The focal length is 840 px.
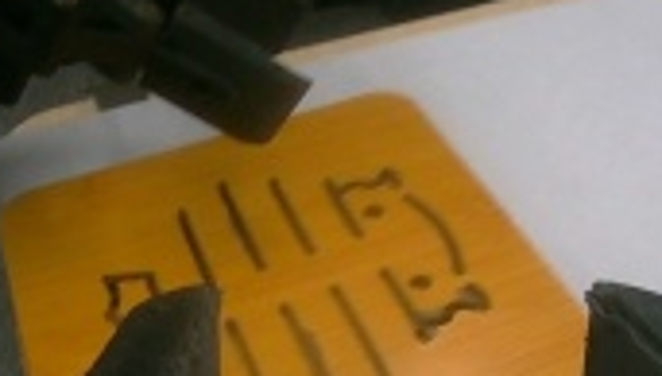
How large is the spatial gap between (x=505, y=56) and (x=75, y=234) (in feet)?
0.581

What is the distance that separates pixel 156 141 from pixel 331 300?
0.102 metres

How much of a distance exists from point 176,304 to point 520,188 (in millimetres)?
203

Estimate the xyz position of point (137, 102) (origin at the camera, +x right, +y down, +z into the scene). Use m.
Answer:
(-0.075, -0.032, 0.335)

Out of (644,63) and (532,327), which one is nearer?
(532,327)

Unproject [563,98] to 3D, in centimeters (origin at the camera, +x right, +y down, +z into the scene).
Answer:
(8.5, -3.2, 31.3)

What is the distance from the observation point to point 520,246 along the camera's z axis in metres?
0.244

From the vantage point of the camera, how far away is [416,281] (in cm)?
23.6

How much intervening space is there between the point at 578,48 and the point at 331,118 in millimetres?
111

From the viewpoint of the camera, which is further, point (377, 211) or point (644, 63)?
point (644, 63)

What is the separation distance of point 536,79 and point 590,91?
0.067 feet

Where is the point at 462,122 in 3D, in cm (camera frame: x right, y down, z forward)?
(4.7, -2.3, 30.5)

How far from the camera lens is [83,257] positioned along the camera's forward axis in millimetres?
249

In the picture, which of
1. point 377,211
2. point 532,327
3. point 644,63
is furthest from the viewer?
point 644,63

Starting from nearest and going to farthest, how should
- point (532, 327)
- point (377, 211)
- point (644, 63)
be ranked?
point (532, 327)
point (377, 211)
point (644, 63)

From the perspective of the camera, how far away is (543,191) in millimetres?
276

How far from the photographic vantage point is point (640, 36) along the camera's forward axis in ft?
1.119

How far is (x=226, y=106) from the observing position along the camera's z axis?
228 millimetres

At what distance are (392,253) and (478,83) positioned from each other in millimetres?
104

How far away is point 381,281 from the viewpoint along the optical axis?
0.775 feet

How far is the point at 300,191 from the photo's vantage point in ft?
0.870

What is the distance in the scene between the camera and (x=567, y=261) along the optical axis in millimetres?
253
